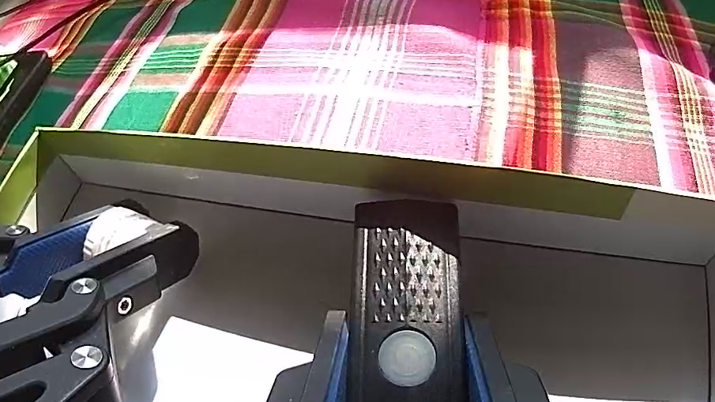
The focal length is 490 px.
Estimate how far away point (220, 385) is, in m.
0.127
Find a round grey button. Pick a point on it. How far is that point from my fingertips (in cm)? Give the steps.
Where the fingertips would meet: pixel (404, 338), depth ≈ 12.9 cm
Round grey button: pixel (408, 358), depth ≈ 10.4 cm
Ahead = object depth − fingertip depth = 10.4 − 12.9 = -2.5 cm
Right of the fingertips ≈ 0.1 cm
Down from the fingertips ≈ -0.3 cm
Total distance = √(ahead² + right² + down²) = √((-2.5)² + 0.1² + (-0.3)²) = 2.5 cm
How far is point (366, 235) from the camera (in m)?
0.122
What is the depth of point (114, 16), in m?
0.251
